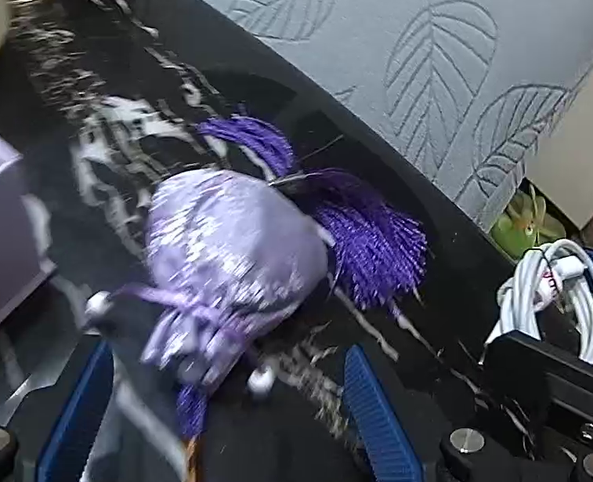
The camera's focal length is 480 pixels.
Prompt: Camera distance of point <17, 349>? Roughly is fine.
Response: 14 centimetres

Prompt: Depth of point <353, 45> from the viewer? Roughly is fine.
Response: 36 centimetres

Prompt: Say which is more distant from the camera: point <193, 417> or point <555, 59>.
Response: point <555, 59>

Prompt: At what distance from the camera does point <209, 327> appear? Roughly is fine.
Response: 13 centimetres

Prompt: Tell me the distance between point <262, 457> and point <353, 45>. Roughly is fine.
Response: 32 centimetres

Prompt: What is the depth value of point <146, 308>? Roughly is fine.
Response: 16 centimetres

